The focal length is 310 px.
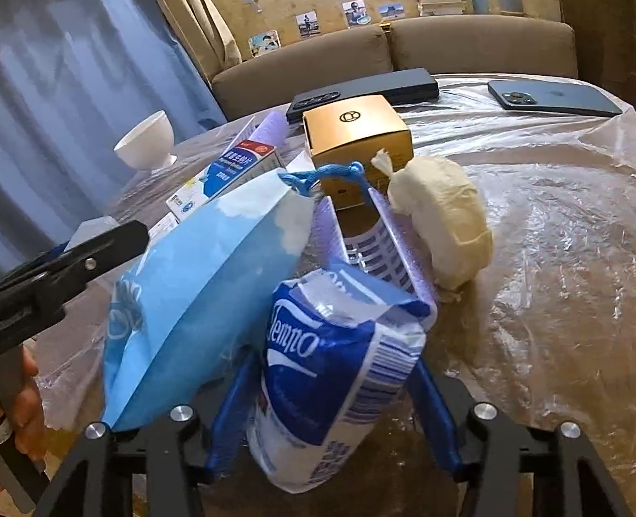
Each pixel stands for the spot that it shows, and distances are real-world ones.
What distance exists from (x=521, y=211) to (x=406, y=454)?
14.4 cm

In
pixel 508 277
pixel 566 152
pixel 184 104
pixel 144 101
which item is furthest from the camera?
pixel 184 104

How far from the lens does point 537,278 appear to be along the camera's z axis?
0.417ft

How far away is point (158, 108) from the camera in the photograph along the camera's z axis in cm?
112.9

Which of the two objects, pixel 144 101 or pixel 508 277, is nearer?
pixel 508 277

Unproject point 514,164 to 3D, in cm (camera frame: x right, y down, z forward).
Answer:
(13.1, -6.6, 17.2)

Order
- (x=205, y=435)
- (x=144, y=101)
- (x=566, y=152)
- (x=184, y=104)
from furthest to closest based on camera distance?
(x=184, y=104) → (x=144, y=101) → (x=566, y=152) → (x=205, y=435)

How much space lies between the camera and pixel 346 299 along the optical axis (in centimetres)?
8.9

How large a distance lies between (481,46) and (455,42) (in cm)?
12.9

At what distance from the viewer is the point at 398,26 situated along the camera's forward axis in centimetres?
111.5

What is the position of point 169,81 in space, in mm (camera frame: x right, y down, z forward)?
(-729, -867, 1199)

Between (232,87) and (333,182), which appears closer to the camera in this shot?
(333,182)

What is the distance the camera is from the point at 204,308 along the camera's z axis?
4.16 inches

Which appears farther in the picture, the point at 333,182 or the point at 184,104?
the point at 184,104

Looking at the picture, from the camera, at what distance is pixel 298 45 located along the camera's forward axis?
1.292 meters

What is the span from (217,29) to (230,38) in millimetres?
102

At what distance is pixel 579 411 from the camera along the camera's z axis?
0.261 ft

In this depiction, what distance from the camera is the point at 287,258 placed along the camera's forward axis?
0.401 feet

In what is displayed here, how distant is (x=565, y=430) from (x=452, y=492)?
0.172 ft

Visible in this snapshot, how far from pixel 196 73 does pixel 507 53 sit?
5.125 ft

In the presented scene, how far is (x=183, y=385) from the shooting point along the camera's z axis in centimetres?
9.9

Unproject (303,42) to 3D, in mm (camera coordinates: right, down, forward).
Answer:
(-88, -1088, 1285)

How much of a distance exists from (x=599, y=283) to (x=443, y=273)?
0.093 meters
